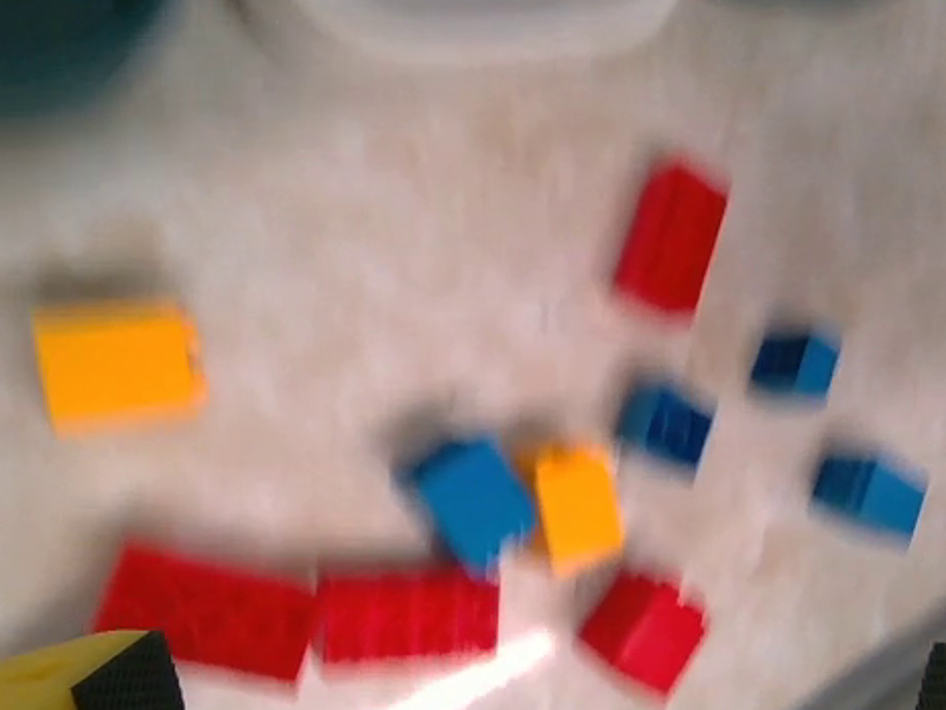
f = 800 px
1. If a scanner swept across the photo starting from its left edge, which would it reach first, the blue brick at (x=481, y=509) or the yellow brick at (x=119, y=363)?
A: the blue brick
B: the yellow brick
B: the yellow brick
2. Sweeping the gripper from the image's left edge toward its right edge, which object does it meet first, the yellow brick at (x=119, y=363) or the blue brick at (x=481, y=509)?
A: the blue brick
B: the yellow brick
B: the yellow brick
